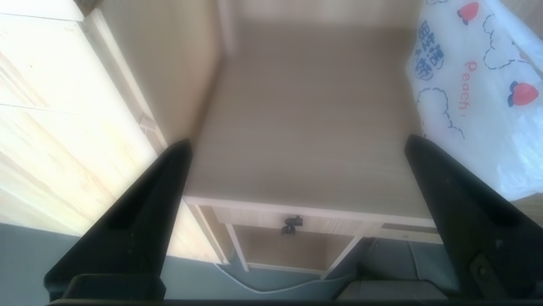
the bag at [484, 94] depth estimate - 356 millimeters
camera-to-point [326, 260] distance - 916 millimeters
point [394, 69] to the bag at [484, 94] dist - 241 millimeters
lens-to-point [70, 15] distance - 229 millimeters
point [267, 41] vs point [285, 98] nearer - point [285, 98]
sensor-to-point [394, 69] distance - 574 millimeters
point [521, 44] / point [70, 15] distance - 562 millimeters
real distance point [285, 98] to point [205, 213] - 321 millimeters
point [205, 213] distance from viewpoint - 651 millimeters
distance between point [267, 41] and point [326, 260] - 689 millimeters
